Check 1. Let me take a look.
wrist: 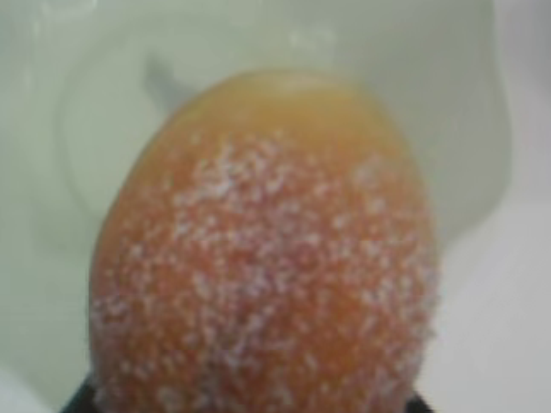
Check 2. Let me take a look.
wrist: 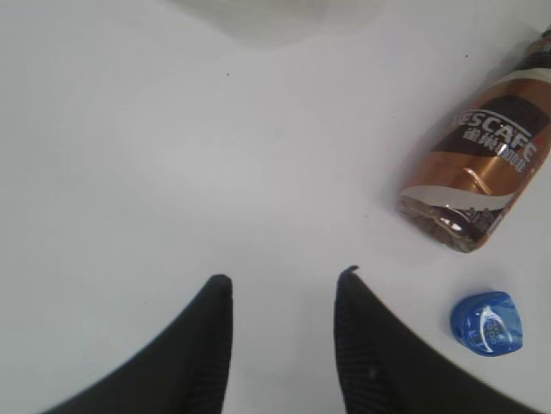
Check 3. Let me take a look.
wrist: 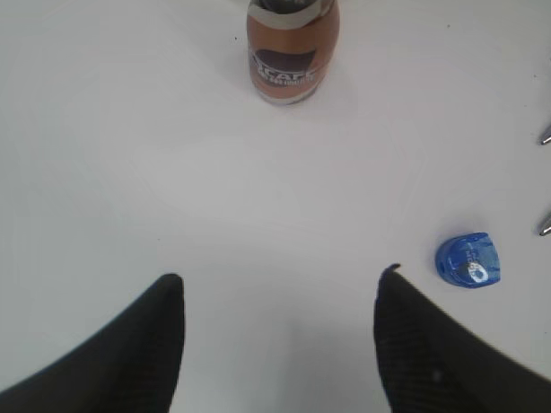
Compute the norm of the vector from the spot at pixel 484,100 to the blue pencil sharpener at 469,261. 12.7 cm
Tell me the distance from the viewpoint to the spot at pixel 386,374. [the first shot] 9.5 cm
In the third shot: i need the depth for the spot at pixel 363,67 34.1 cm
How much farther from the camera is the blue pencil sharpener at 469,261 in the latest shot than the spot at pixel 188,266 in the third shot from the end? 21.9 cm
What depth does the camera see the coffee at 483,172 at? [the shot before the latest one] 23.5 cm
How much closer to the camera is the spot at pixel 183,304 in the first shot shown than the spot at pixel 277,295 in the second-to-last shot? 19.5 cm
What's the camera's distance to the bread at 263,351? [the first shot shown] 9.0 cm
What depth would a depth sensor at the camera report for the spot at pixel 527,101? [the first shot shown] 33.7 cm
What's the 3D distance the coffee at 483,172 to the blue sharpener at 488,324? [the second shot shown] 10.2 cm
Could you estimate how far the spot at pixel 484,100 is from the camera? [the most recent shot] 34.2 cm
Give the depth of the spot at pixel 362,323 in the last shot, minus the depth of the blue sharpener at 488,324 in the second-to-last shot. 5.6 cm
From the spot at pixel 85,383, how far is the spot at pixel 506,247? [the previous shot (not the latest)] 29.4 cm
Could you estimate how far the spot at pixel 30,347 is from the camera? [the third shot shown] 31.8 cm
